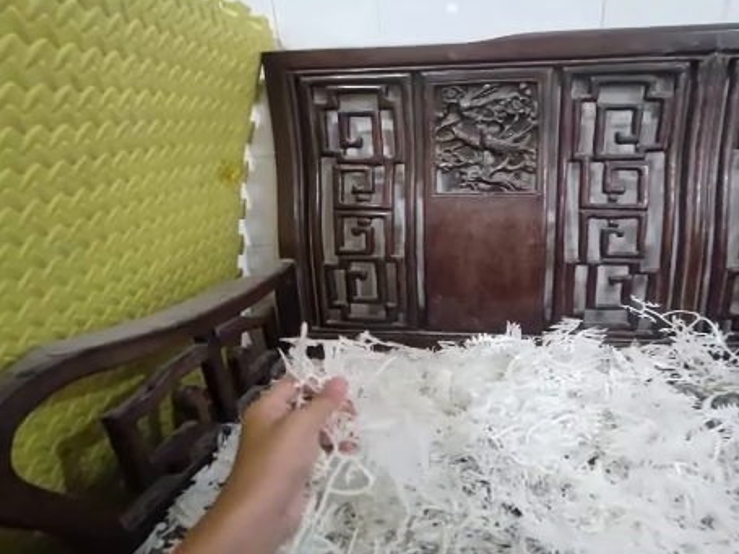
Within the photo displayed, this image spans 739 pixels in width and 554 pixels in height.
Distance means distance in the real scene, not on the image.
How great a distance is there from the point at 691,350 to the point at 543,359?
214 millimetres

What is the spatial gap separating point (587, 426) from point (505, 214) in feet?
1.245

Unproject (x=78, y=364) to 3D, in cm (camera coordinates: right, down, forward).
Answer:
(-23.3, 9.3, 45.5)

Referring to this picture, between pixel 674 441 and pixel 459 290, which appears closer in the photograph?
pixel 674 441

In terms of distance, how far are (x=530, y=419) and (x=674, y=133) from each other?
532mm

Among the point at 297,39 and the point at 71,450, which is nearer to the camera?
the point at 71,450

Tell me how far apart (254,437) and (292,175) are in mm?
579

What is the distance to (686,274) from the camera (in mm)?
677

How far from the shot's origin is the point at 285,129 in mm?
779

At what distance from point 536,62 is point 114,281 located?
63.0 centimetres

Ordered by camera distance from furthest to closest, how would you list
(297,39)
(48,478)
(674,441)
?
(297,39) → (48,478) → (674,441)

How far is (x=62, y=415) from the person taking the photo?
567 millimetres

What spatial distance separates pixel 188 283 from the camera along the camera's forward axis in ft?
2.509

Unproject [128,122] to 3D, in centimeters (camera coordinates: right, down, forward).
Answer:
(-21.3, -18.5, 48.3)

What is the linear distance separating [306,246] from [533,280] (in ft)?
1.180

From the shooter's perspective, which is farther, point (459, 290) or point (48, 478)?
point (459, 290)

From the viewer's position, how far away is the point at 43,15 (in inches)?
13.10

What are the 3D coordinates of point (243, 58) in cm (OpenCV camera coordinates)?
(-16.4, -38.8, 69.4)

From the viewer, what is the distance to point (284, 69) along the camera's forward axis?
0.739 meters

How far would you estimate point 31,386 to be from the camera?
0.417m

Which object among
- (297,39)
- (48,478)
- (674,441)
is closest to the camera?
(674,441)

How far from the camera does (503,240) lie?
28.21 inches

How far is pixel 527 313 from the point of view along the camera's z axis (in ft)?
2.443
